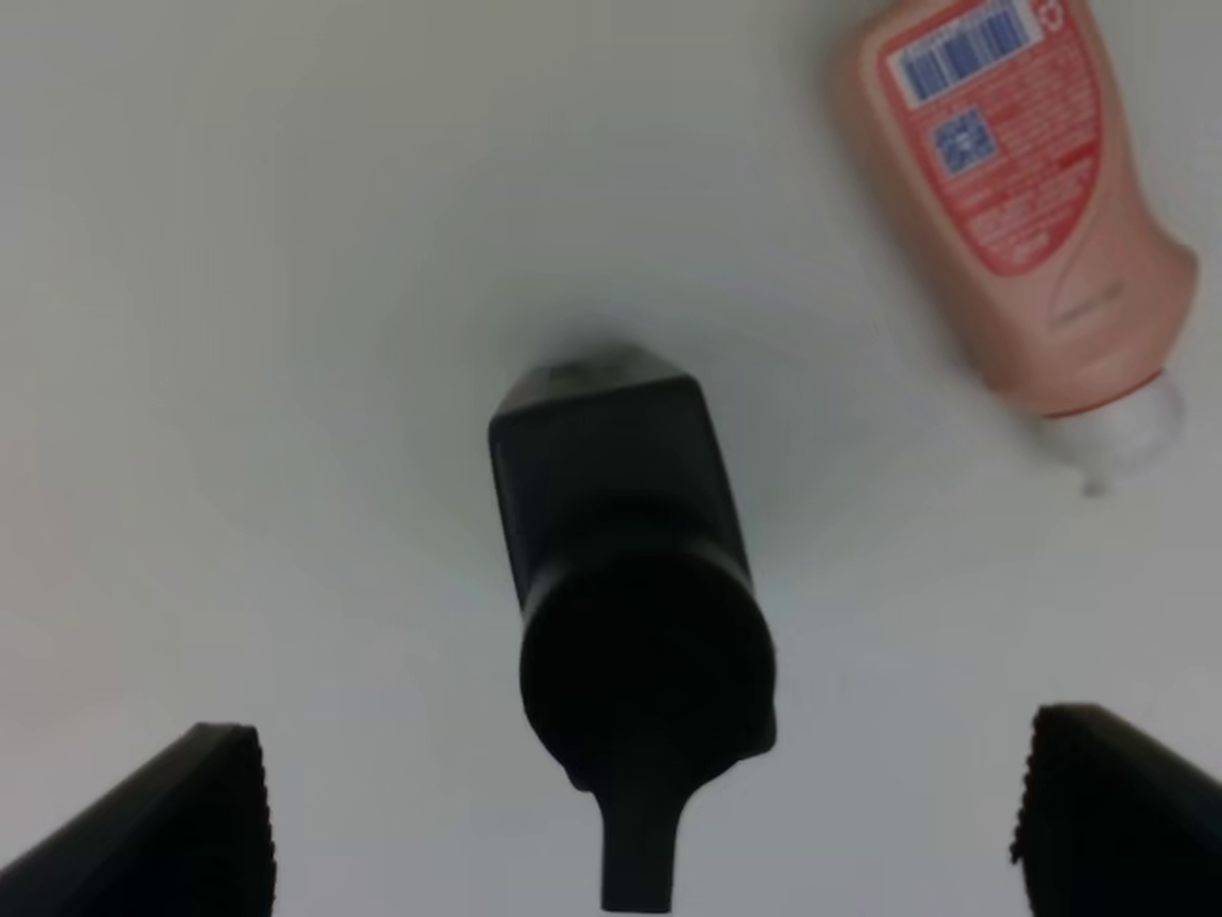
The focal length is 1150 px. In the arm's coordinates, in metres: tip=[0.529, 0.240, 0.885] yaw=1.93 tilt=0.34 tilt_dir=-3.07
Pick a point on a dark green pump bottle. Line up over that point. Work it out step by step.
Dark green pump bottle: pixel (631, 633)
Spot straight below the gripper: (641, 719)
Error right in the image ≈ -0.001 m
Error up in the image ≈ 0.010 m
Image right, in the arm's axes = (cos(yaw), sin(yaw)) = (cos(1.93), sin(1.93)) = (-0.352, 0.936)
Image up, in the arm's axes = (-sin(yaw), cos(yaw)) = (-0.936, -0.352)
Move = error right · image right + error up · image up = -0.001 · (-0.352, 0.936) + 0.010 · (-0.936, -0.352) = (-0.009, -0.004) m
Goal = tip + move = (0.529, 0.240) + (-0.009, -0.004) = (0.520, 0.236) m
Length of the move = √((-0.009)² + (-0.004)²) = 0.010 m
Lined up already (within 0.02 m)? 0.010 < 0.02, so yes
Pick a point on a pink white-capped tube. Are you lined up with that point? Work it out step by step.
Pink white-capped tube: pixel (1032, 213)
Spot straight below the gripper: (641, 719)
Error right in the image ≈ 0.089 m
Error up in the image ≈ 0.070 m
Image right, in the arm's axes = (cos(yaw), sin(yaw)) = (cos(1.93), sin(1.93)) = (-0.352, 0.936)
Image up, in the arm's axes = (-sin(yaw), cos(yaw)) = (-0.936, -0.352)
Move = error right · image right + error up · image up = 0.089 · (-0.352, 0.936) + 0.070 · (-0.936, -0.352) = (-0.097, 0.059) m
Goal = tip + move = (0.529, 0.240) + (-0.097, 0.059) = (0.432, 0.299) m
Length of the move = √((-0.097)² + 0.059²) = 0.114 m
Lined up (within 0.02 m)? 0.114 ≥ 0.02, so no
